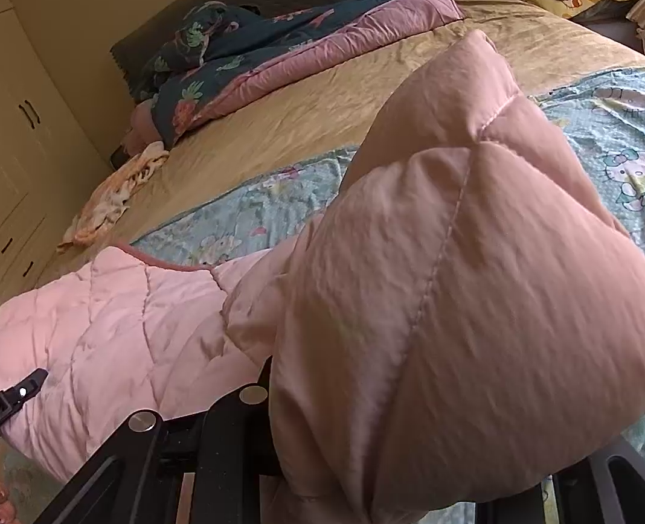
Query: Need depth of the spot at pixel <630, 68> from the camera.
Result: 395 millimeters or so.
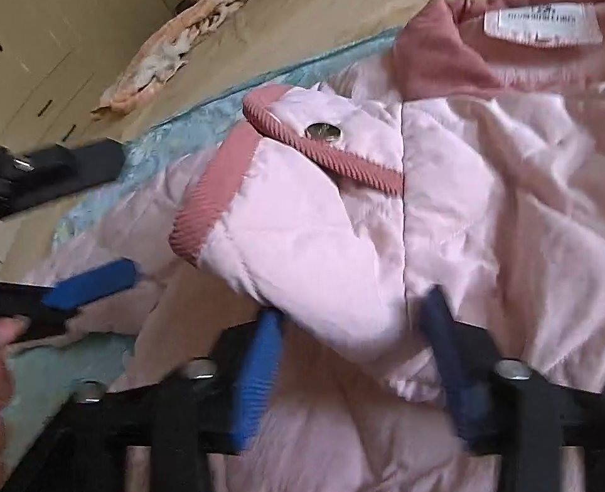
Query: Need depth of the spot at pixel <457, 383> from the camera.
Result: 75 millimeters or so.
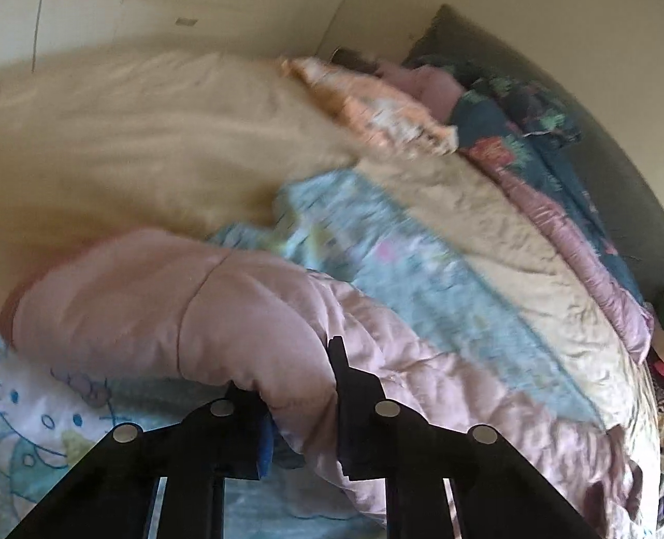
Query: Need depth of the spot at pixel <232, 173> from the camera.
Result: 326 millimeters or so.
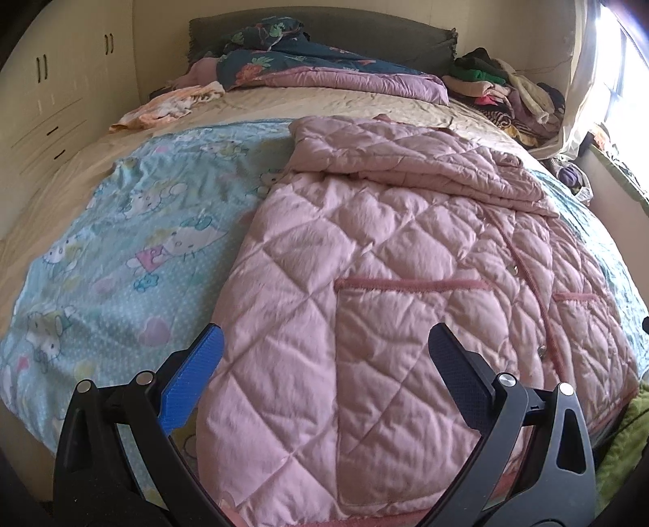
Query: Need depth of the spot at pixel <357, 248> from the camera.
Result: 214 millimeters or so.
